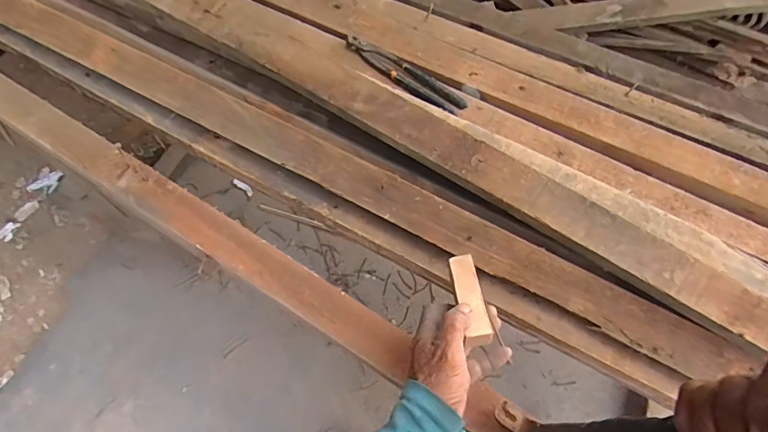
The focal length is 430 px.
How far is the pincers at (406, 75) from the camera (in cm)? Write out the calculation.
Endpoints: (346, 37), (463, 109)
True span ≈ 21.5 cm
Span in the image = √((463 − 346)² + (109 − 37)²) = 137 px
Depth = focal length × true span / span in the image = 430 × 21.5 / 137 = 67.5 cm
